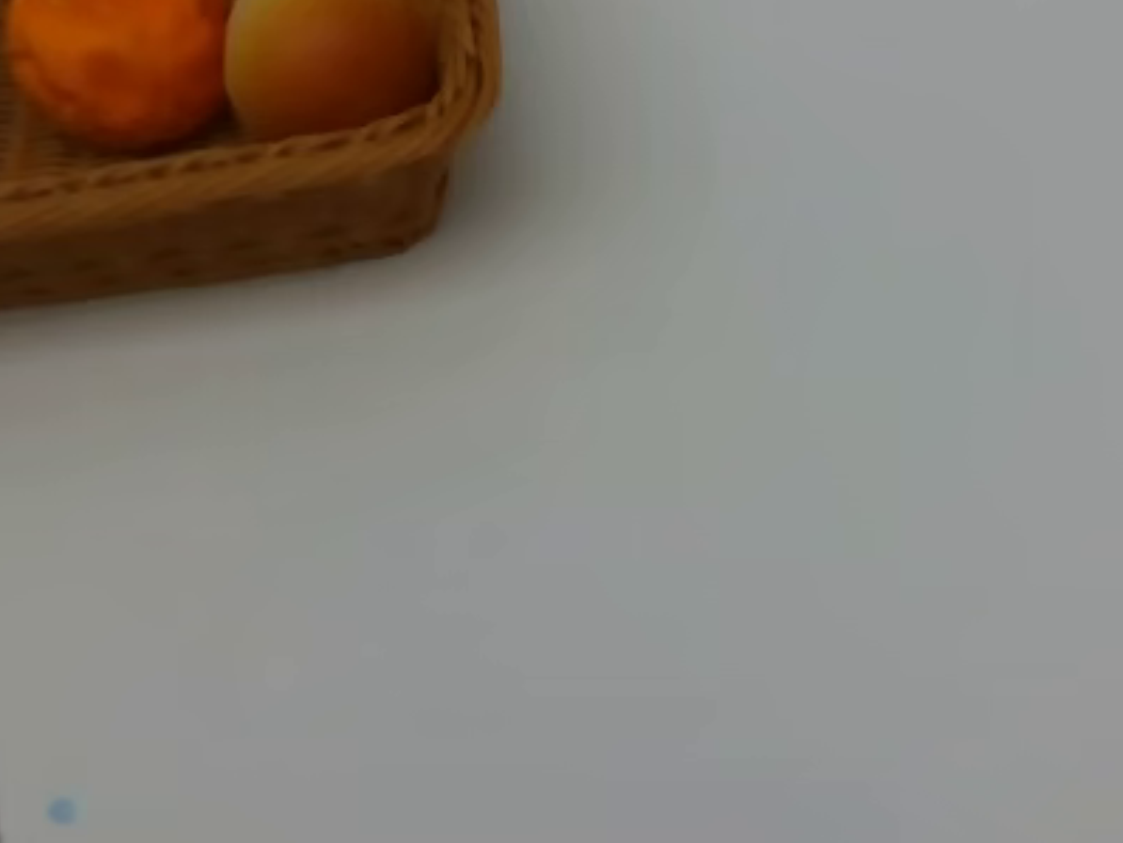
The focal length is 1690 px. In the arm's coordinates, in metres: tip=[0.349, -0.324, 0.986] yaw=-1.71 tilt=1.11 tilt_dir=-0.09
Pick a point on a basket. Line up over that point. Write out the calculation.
Basket: pixel (21, 218)
Going straight down, the gripper lands: below the picture
Offset right in the picture ≈ -0.170 m
Offset up in the picture ≈ 0.293 m
Picture right, in the arm's axes = (cos(yaw), sin(yaw)) = (cos(-1.71), sin(-1.71)) = (-0.139, -0.990)
Picture up, in the arm's axes = (-sin(yaw), cos(yaw)) = (0.990, -0.139)
Move = offset right * picture right + offset up * picture up = -0.170 * (-0.139, -0.990) + 0.293 * (0.990, -0.139) = (0.314, 0.128) m
Goal = tip + move = (0.349, -0.324) + (0.314, 0.128) = (0.663, -0.196) m
Length of the move = sqrt(0.314^2 + 0.128^2) = 0.339 m
Lined up to begin with (within 0.02 m)? 0.339 >= 0.02, so no
